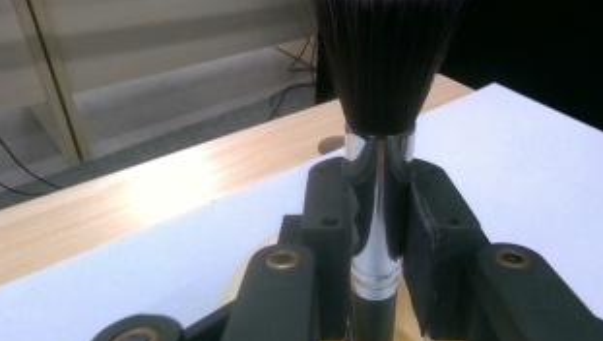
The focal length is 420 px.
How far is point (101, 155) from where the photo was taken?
150.7cm

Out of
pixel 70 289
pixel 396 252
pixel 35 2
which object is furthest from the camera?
pixel 35 2

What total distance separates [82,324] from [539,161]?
1.283 feet

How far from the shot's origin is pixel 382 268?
0.301ft

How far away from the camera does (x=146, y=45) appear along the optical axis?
138.5 centimetres

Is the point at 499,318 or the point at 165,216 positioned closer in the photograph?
the point at 499,318

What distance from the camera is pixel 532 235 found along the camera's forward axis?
12.13 inches

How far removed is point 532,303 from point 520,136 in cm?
42.0

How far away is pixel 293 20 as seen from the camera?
175.4 centimetres

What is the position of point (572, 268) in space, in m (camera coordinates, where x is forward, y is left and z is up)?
(0.283, -0.192, -0.069)

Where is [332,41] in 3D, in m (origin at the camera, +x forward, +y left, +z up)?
(0.075, -0.006, 0.023)

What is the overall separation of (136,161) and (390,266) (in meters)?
1.526

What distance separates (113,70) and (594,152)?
4.357 feet

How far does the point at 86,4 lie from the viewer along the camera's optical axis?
1213mm

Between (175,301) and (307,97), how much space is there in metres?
1.766

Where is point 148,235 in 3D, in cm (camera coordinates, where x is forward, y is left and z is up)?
(29.4, 10.3, -4.4)

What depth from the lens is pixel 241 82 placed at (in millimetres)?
1881

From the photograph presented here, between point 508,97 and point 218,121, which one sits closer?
point 508,97

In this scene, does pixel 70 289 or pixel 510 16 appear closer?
pixel 70 289

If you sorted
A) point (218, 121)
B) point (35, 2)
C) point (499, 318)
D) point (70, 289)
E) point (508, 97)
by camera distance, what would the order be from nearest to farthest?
point (499, 318)
point (70, 289)
point (508, 97)
point (35, 2)
point (218, 121)

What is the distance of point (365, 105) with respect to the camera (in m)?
0.078

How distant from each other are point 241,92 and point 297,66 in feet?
1.177

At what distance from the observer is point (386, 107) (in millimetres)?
77
